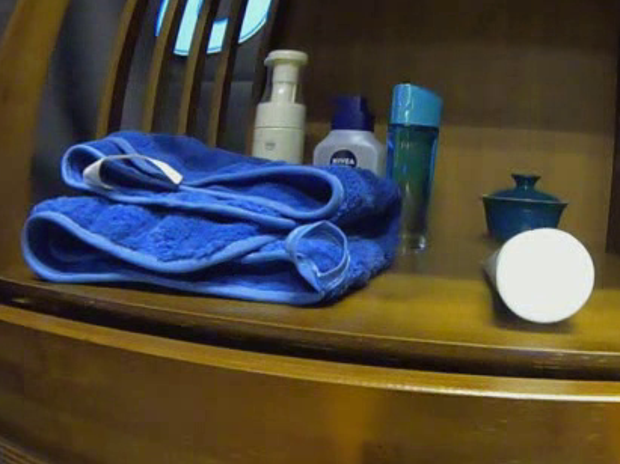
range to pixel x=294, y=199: 23cm
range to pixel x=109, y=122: 32cm
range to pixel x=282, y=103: 41cm
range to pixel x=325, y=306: 19cm
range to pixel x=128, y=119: 35cm
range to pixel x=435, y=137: 36cm
